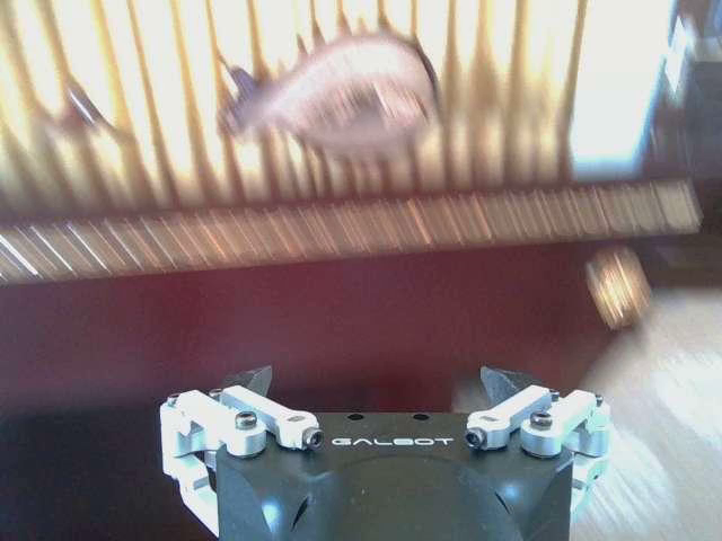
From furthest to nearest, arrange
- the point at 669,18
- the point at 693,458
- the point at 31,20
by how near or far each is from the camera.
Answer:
the point at 31,20 > the point at 669,18 > the point at 693,458

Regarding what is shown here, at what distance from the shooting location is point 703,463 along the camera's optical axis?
1.023 m

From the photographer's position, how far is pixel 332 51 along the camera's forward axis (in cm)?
170.5

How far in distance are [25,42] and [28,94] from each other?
0.715 feet

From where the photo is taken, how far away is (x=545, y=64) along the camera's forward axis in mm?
2228

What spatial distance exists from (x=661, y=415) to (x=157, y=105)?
2.342 m

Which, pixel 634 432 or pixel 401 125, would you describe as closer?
pixel 634 432

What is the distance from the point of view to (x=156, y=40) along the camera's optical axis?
1955mm

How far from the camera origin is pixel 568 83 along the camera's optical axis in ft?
7.431

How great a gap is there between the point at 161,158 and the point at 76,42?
63.8 cm

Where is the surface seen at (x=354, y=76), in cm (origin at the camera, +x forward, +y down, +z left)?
(169.6, -76.2, 0.6)

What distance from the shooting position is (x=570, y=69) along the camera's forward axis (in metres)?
2.241

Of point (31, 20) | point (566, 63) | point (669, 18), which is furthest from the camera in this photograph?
point (566, 63)

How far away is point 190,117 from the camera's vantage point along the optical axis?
215.4cm

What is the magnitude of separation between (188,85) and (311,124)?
0.906 metres

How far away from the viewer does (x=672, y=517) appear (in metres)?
0.908

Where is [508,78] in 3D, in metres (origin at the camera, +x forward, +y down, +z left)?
(2.238, -0.997, -0.774)

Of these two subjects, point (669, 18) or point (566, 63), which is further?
point (566, 63)

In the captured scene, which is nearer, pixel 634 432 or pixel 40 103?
pixel 634 432

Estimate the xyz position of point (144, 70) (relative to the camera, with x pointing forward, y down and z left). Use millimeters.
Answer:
(2027, -942, 979)

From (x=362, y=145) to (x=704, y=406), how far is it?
4.323ft

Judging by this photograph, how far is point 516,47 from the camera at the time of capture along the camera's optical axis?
86.27 inches

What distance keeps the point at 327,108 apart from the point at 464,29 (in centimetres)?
103.2
